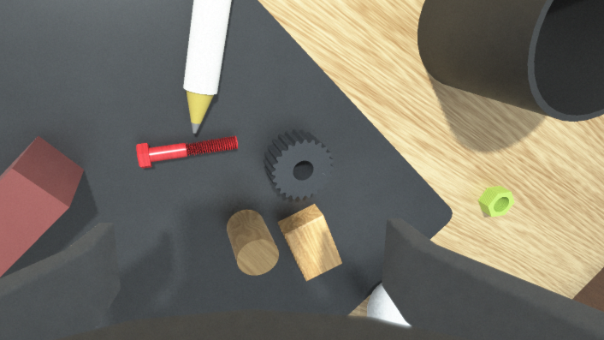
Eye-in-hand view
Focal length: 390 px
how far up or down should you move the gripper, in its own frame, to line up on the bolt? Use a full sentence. Aligning the fingers with the bolt, as seen in the wrist camera, takes a vertical move of 1.2 cm up.
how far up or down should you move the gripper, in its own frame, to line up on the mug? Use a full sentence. Aligning the fingers with the mug, as seen in the wrist camera, takes a vertical move of 7.0 cm up.
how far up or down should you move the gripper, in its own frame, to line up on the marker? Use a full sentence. Aligning the fingers with the marker, as seen in the wrist camera, takes a vertical move of 6.8 cm up.
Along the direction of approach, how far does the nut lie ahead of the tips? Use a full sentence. The approach-axis offset between the TCP and the nut is 17.0 cm.
